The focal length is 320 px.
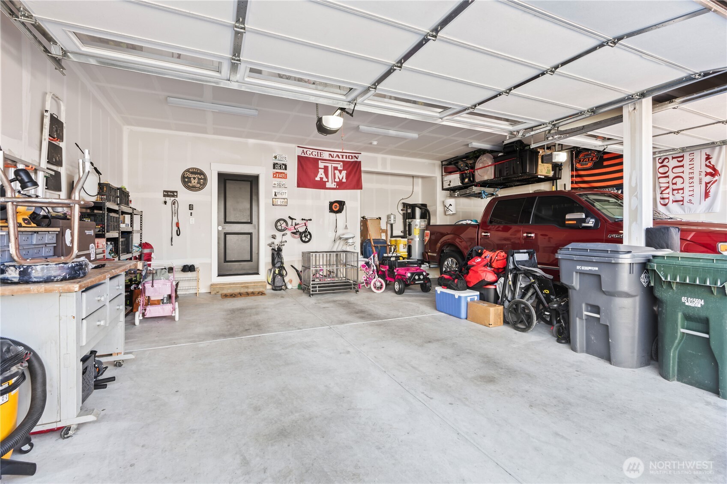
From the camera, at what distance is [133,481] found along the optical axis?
1.46 metres

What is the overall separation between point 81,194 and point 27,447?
2.95 meters

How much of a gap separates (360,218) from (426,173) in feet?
7.44

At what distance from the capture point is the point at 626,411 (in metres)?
2.07

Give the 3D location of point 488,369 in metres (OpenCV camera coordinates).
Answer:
(1.07, 1.09, 2.70)

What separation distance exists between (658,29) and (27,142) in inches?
206

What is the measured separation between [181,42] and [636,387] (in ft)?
14.6

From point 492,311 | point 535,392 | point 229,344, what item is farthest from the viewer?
point 492,311

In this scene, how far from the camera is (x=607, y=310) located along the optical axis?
280 centimetres

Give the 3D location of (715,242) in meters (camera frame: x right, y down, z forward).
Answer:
(3.89, 0.01, 3.49)

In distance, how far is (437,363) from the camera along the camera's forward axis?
112 inches

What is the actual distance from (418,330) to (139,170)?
5711 millimetres

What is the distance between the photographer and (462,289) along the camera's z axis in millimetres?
4527

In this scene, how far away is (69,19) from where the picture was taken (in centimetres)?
227

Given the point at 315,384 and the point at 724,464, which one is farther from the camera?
the point at 315,384

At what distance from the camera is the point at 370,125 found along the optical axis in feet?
18.6

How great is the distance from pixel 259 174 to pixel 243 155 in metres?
0.49

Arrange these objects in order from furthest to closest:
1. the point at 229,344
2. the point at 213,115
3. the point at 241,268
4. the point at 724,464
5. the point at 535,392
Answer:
the point at 241,268 → the point at 213,115 → the point at 229,344 → the point at 535,392 → the point at 724,464

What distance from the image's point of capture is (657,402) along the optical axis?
2182 mm

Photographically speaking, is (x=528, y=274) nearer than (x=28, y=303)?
No

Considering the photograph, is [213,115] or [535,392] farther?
[213,115]

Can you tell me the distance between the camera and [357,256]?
20.5 feet

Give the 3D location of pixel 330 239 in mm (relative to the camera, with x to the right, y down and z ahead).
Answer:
(-781, -50, 7375)
